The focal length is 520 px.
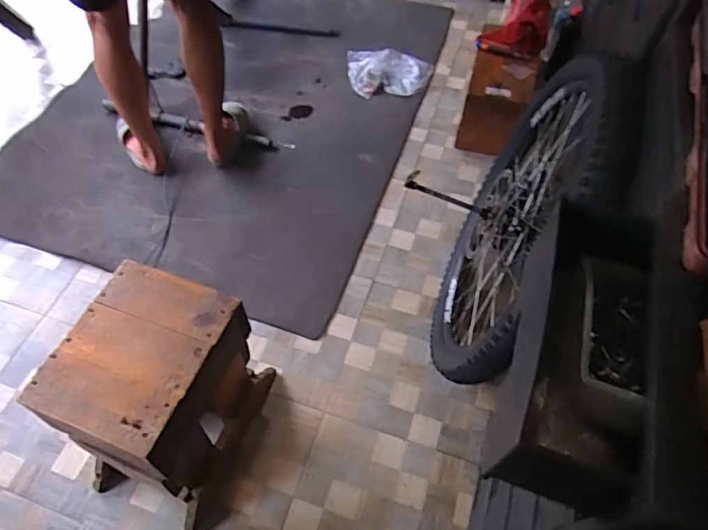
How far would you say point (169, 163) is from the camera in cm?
169.2

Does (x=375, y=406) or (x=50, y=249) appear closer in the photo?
(x=375, y=406)

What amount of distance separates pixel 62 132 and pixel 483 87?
136.9cm

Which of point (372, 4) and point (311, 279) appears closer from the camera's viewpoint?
point (311, 279)

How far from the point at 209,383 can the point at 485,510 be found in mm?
560

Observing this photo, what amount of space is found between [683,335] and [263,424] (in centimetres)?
91.9

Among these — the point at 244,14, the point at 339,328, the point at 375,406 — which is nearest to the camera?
the point at 375,406

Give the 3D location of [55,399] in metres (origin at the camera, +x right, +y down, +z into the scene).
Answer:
(-0.474, 0.214, 0.787)

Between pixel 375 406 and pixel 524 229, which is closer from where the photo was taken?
pixel 524 229

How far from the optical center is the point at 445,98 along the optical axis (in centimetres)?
184.1

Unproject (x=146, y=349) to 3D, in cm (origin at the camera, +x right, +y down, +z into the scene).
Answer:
(-35.1, 14.3, 85.0)

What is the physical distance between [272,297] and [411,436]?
0.507 meters

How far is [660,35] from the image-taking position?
2.776 feet

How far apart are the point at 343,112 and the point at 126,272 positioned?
3.668 feet

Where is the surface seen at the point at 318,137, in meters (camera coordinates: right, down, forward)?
(-0.122, -0.435, 1.764)

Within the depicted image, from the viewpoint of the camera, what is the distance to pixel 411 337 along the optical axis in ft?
4.305

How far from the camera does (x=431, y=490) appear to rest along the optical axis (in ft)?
3.634

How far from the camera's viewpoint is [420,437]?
46.31 inches

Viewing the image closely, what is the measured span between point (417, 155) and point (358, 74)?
388mm

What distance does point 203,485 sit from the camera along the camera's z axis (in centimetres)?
102.7

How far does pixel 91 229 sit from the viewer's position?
4.866ft

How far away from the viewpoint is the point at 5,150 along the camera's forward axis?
1655 millimetres

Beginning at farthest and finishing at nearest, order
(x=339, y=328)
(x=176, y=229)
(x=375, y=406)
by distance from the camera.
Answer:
(x=176, y=229) → (x=339, y=328) → (x=375, y=406)
